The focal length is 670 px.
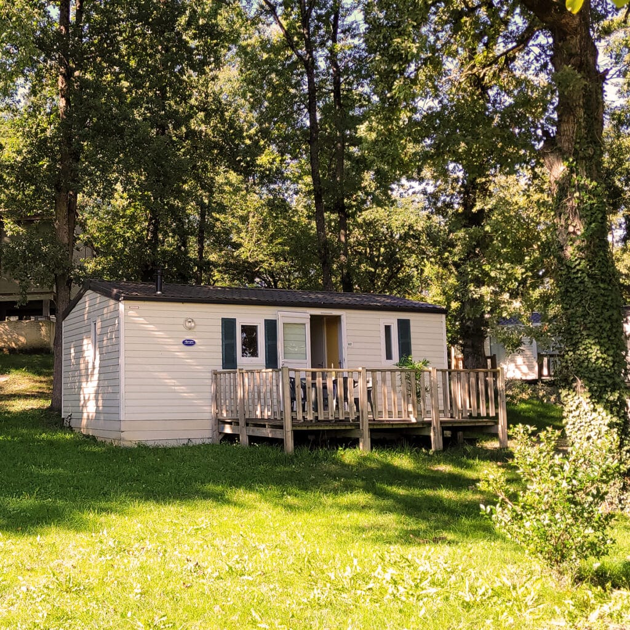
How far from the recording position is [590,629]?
4.48 metres

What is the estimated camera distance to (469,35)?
1239cm

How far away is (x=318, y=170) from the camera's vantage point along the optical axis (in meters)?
23.0

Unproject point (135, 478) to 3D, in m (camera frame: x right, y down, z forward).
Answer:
(-2.72, 2.48, 10.09)

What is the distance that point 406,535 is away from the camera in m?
7.58

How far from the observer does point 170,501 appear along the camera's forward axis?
28.8 ft

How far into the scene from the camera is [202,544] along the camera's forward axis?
6.73 meters

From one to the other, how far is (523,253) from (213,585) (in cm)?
1136

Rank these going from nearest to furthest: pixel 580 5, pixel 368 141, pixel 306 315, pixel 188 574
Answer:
pixel 580 5 → pixel 188 574 → pixel 368 141 → pixel 306 315

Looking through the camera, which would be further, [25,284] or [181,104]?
[181,104]

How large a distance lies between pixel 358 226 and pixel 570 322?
1780 cm

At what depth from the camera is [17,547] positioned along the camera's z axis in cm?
645

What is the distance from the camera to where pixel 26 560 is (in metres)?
6.04

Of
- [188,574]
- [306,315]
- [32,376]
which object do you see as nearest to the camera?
[188,574]

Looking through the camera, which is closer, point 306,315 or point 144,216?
point 306,315

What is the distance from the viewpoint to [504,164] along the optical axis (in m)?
12.5

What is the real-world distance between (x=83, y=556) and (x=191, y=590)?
146cm

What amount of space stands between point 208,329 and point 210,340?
0.24 m

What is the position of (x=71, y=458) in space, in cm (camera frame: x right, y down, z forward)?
(-425, 250, 1159)

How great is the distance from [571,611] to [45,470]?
824 centimetres

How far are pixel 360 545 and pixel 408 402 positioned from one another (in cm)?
617

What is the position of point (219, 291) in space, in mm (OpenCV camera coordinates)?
(-2214, -534, 15406)

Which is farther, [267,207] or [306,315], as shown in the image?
[267,207]
